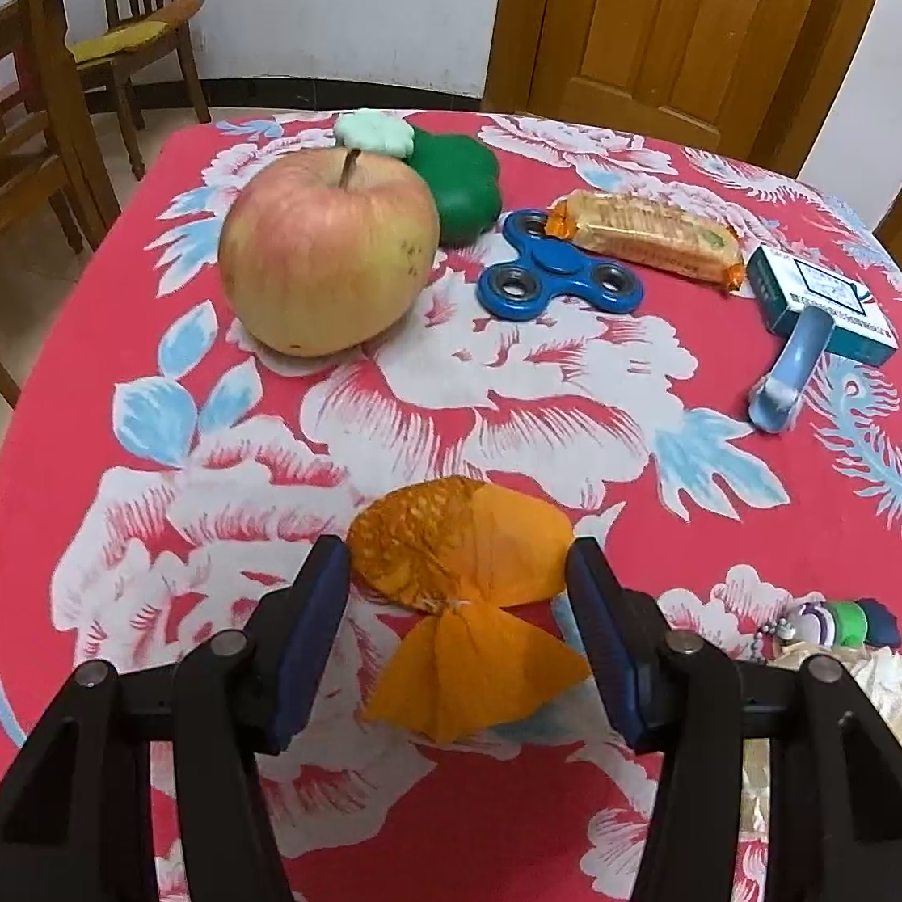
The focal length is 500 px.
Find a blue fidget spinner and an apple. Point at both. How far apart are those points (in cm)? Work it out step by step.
Blue fidget spinner: at (516, 291), depth ~ 19.4 cm
Apple: at (328, 243), depth ~ 12.5 cm
Difference across the image ~ 5.8 cm
Depth difference = 19.4 - 12.5 = 6.9 cm
Straight-line distance = sqrt(difference across the image**2 + depth difference**2) = sqrt(5.8**2 + 6.9**2) = 9.0 cm
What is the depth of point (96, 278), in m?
0.189
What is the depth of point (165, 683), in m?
0.067
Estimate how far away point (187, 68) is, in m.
1.146
